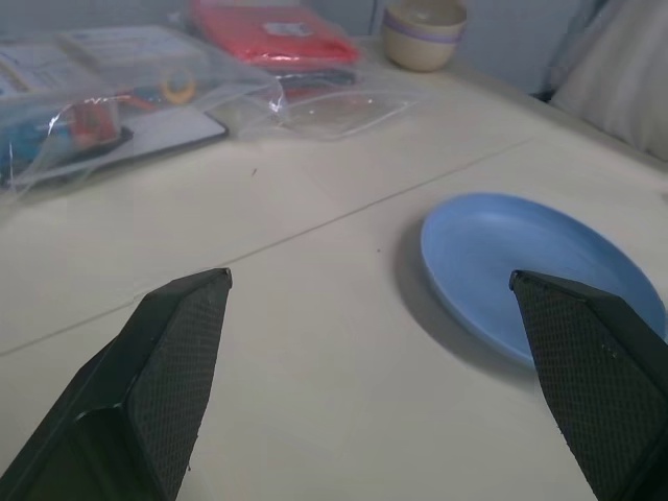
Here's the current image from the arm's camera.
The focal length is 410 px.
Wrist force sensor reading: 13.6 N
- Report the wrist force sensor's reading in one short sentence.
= The wrist force sensor reads 13.6 N.
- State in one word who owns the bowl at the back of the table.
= Unknown
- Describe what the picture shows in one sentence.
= A gripper's two dark fingers reach over a pale tabletop with a round blue plate on the right, and clear plastic bags of items and a cream bowl in the background.
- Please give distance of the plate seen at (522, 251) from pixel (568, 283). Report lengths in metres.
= 0.302
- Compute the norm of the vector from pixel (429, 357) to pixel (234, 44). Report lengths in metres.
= 0.409
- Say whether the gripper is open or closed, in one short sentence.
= The gripper is open.
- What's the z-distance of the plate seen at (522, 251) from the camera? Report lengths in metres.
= 0.364
